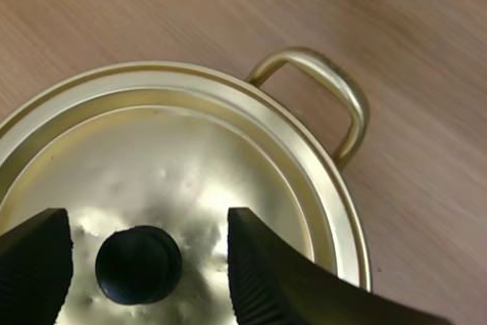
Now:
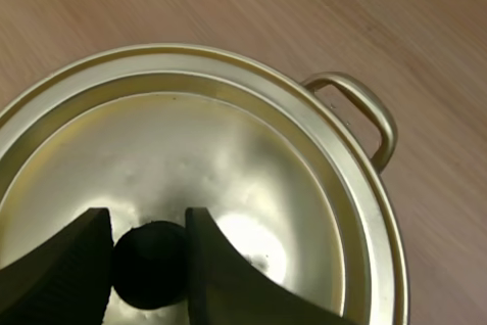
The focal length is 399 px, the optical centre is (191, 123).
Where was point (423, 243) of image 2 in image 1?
[428, 219]
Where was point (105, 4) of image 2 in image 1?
[60, 7]
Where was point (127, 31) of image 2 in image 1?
[86, 32]
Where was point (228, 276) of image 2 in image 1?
on the gripper
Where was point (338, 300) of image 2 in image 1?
hidden
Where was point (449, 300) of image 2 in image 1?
[462, 277]
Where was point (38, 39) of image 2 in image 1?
out of view
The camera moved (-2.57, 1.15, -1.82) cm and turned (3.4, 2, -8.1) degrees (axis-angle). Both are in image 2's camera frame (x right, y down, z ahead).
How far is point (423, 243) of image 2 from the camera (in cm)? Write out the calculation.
Match in image 1: (428, 219)
Lens distortion: small
Corrected for the turn = (428, 219) rotated by (-3.4, -2, 8.1) degrees = (396, 274)
Shift in y = 274 - 243 = 31 px
Pixels from centre = 274 - 123 = 151 px
Depth = (focal length × move down - pixels from centre × move ahead) / shift = (399 × 1.15 - 151 × (-1.82)) / 31 = (458.85 - (-274.82)) / 31 = 733.67 / 31 = 23.7 cm
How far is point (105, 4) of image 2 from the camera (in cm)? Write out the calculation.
Match in image 1: (60, 7)
Lens distortion: small
Corrected for the turn = (60, 7) rotated by (-3.4, -2, 8.1) degrees = (63, 13)
Shift in x = 63 - 105 = -42 px
Pixels from centre = 63 - 191 = -128 px
Depth = (focal length × move right - pixels from centre × move ahead) / shift = (399 × (-2.57) - (-128) × (-1.82)) / (-42) = (-1025.43 - 232.96) / (-42) = -1258.39 / (-42) = 30.0 cm
